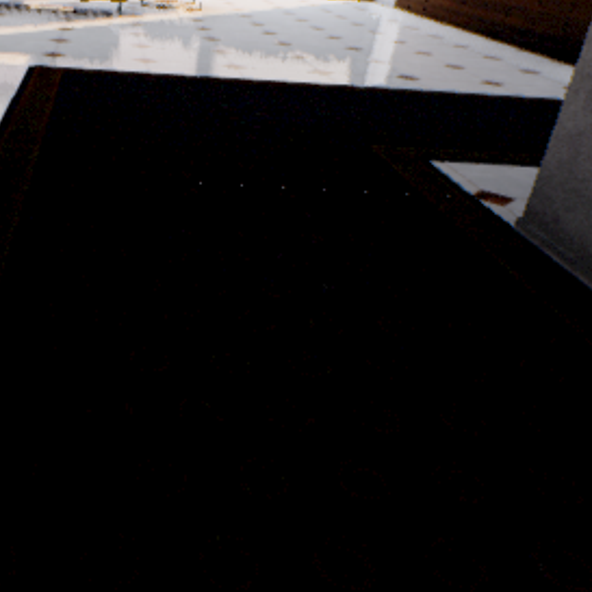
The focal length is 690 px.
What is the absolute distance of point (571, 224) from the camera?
2849 mm

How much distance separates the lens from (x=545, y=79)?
7089mm

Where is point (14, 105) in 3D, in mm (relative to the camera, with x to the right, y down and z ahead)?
(-1689, -1138, 3867)

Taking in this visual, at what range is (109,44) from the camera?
6176 mm

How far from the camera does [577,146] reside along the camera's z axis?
284 centimetres

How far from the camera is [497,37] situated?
30.7ft

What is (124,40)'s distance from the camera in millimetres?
6489

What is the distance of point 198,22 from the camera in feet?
26.9

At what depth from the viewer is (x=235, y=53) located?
21.3 ft

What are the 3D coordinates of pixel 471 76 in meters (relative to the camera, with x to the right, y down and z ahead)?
(1.46, -1.96, 6.74)

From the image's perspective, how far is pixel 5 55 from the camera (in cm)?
519
